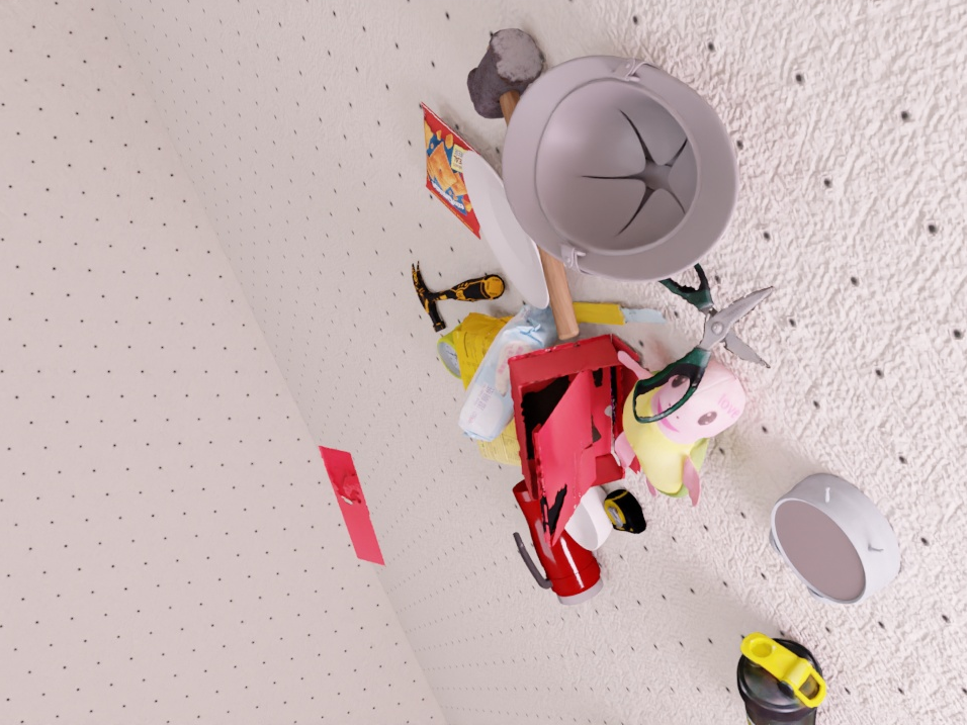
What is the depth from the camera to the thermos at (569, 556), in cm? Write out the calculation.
Edge pixels: (512, 493), (602, 586)
Physical size across the view: about 20.2 cm
Size in pixels = sqrt((602 - 512)^2 + (586 - 493)^2) = 129 px
Focal length: about 930 px
Distance = focal length * physical size / size in pixels = 930 * 20.2 / 129 = 145.6 cm
